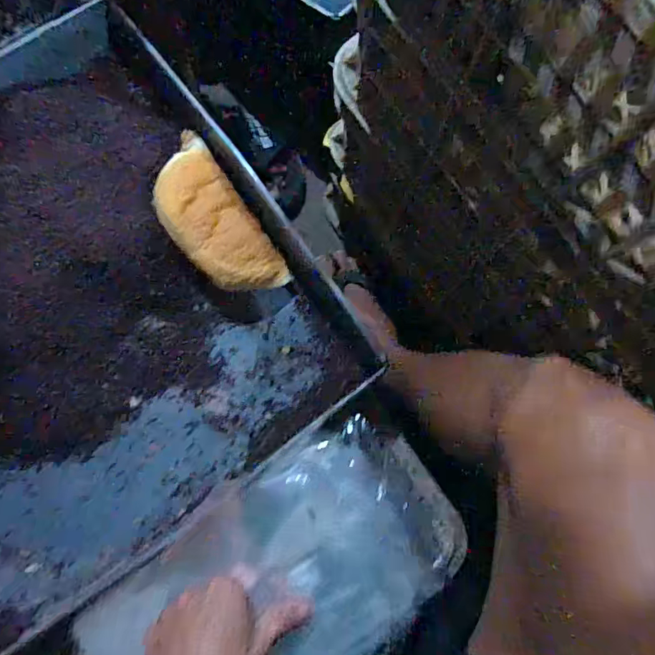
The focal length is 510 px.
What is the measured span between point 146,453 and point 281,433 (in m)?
0.129

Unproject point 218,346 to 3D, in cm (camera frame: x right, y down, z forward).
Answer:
(-10.9, 2.0, 48.9)

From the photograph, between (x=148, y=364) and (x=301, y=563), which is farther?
(x=148, y=364)

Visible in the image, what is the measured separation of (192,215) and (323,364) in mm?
186

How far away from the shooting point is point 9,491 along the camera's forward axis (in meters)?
0.444

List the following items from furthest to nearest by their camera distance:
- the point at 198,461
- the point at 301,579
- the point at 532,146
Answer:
the point at 198,461
the point at 301,579
the point at 532,146

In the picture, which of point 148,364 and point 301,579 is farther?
point 148,364

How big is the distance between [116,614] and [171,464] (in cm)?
13.1

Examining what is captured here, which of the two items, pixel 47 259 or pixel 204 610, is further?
pixel 47 259

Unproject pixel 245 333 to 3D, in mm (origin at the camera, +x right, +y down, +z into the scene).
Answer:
(-83, 7, 491)

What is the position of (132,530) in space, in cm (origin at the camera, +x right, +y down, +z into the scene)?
(-18.1, 18.6, 44.7)

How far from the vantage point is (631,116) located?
0.910 ft

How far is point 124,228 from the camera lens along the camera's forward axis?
54.5cm

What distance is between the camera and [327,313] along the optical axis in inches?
19.79

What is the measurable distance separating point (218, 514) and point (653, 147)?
1.358 feet

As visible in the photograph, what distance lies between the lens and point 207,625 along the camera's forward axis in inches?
13.37

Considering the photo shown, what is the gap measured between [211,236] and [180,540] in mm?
276

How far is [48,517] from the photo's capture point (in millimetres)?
447

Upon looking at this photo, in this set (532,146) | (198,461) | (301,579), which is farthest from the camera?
(198,461)

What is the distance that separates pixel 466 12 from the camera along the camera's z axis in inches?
12.71

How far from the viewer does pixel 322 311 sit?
50.3 centimetres

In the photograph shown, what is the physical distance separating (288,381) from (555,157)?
28.9cm

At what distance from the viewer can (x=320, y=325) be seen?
1.647 ft
